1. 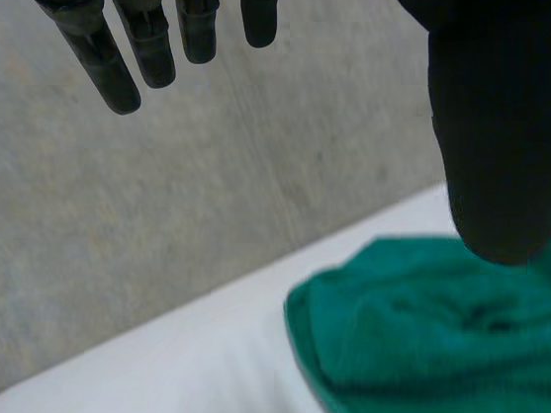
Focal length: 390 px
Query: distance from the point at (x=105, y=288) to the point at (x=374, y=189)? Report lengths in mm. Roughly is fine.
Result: 513 millimetres
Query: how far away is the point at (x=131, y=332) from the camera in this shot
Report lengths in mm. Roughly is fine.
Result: 644 millimetres
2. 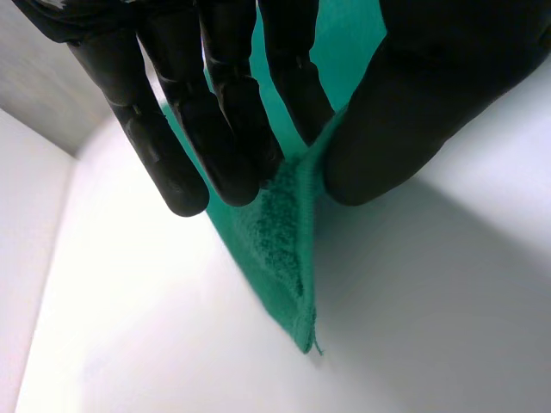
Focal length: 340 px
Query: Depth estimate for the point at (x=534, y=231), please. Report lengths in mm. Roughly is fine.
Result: 147 millimetres
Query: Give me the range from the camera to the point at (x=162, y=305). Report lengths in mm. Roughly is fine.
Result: 261 millimetres
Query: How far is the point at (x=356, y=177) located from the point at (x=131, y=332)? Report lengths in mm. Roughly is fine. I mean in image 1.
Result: 483 millimetres
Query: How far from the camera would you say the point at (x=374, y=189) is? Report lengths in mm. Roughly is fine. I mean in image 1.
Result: 756 millimetres
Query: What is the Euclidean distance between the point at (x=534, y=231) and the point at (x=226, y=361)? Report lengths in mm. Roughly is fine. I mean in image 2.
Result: 174 millimetres
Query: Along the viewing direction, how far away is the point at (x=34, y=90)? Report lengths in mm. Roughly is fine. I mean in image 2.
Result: 580 millimetres
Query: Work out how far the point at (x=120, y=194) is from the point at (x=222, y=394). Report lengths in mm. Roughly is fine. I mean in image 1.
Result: 352 millimetres
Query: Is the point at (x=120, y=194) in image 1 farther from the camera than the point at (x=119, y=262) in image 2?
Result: yep
